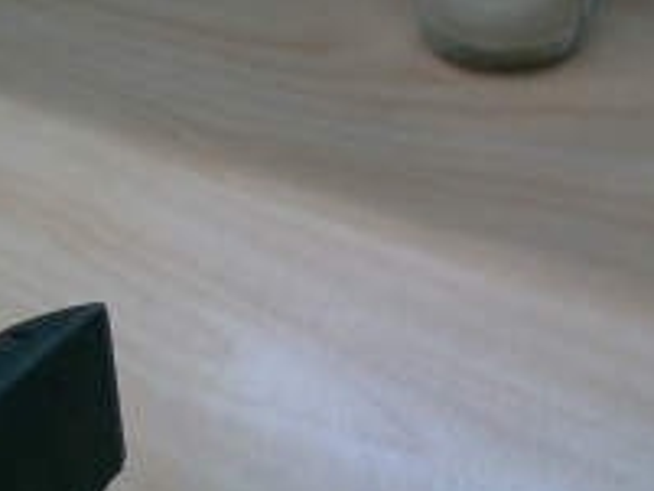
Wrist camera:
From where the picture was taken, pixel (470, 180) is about 29.2 cm away.
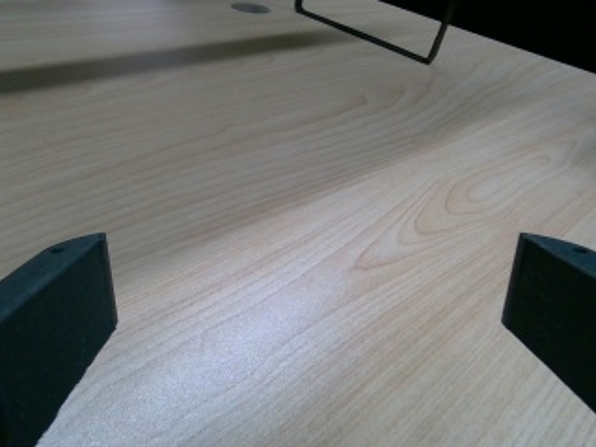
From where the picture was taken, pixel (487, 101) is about 28.8 cm away.
